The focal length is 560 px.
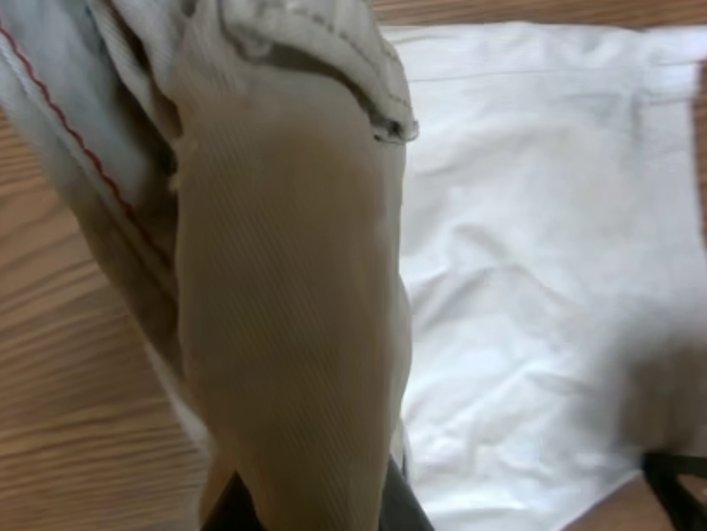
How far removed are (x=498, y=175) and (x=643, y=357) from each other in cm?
14.6

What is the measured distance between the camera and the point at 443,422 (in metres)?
0.333

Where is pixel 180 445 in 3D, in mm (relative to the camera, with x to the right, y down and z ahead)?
(-97, 100, 306)

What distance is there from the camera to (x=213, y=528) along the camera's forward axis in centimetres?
6.2

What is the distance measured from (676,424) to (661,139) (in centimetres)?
17.7

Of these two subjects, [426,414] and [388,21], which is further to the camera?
[426,414]

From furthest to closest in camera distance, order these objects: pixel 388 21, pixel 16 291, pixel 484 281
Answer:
pixel 484 281 → pixel 388 21 → pixel 16 291

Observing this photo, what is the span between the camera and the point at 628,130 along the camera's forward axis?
33.9 cm

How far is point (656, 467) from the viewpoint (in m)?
0.343

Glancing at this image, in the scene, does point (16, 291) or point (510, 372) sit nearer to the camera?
point (16, 291)

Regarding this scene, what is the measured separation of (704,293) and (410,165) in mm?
203

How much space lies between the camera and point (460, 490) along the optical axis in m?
0.338

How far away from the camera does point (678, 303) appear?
35.4 centimetres

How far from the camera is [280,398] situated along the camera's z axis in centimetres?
6.8

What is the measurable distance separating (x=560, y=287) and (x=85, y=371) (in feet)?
0.900

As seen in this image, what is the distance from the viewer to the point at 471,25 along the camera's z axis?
31.6cm

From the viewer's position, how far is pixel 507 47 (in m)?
0.321

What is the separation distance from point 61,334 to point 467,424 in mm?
235

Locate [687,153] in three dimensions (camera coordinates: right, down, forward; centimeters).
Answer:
(19.9, -6.7, 34.7)

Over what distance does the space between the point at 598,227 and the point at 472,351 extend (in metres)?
0.105

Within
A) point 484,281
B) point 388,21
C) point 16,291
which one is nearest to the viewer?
point 16,291

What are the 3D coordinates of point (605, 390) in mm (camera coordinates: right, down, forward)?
(154, 76, 351)

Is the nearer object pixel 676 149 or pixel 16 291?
pixel 16 291
